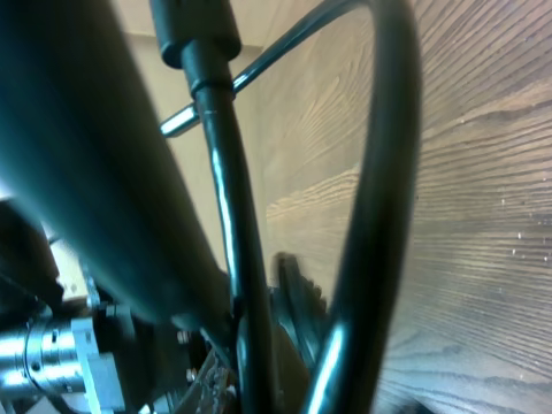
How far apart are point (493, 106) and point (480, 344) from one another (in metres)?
0.16

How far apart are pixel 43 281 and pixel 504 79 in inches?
11.91

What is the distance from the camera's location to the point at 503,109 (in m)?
0.23

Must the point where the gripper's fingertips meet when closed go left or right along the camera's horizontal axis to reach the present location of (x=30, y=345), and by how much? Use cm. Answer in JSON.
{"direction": "left", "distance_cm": 13.3}

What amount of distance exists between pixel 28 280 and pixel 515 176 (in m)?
0.29

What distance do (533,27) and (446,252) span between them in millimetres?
156

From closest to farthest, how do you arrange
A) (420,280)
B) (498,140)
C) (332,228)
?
(498,140)
(420,280)
(332,228)

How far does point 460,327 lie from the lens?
0.28 metres

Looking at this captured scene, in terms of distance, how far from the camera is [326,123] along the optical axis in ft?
1.70

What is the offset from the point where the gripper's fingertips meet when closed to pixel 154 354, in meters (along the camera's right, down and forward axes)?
(-0.056, 0.039, 0.087)

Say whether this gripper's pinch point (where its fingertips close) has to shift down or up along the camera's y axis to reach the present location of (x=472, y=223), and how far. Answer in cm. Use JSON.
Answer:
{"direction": "up", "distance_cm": 2.3}

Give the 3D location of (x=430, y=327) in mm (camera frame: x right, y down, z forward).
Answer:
(126, 98, 307)

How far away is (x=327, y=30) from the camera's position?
50.5 cm

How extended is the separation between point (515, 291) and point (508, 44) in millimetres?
150

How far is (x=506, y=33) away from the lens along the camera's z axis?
0.23 metres

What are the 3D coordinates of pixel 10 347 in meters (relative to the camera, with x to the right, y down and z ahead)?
(-0.149, 0.079, 0.203)

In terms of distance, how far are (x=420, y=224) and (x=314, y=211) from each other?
0.26m

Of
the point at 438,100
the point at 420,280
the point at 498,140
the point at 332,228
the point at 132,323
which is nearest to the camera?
the point at 132,323

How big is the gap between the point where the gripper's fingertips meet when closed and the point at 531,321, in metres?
0.20

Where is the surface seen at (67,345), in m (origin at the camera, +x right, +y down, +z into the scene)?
(-0.112, 0.074, 0.195)

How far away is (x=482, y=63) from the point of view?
0.813 feet

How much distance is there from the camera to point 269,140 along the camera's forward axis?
847mm

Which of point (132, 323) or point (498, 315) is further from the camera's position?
point (498, 315)

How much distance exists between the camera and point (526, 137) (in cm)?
21.9

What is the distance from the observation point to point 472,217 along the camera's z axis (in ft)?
0.85

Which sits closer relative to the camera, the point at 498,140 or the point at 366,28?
the point at 498,140

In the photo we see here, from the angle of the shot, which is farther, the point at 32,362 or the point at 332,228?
the point at 332,228
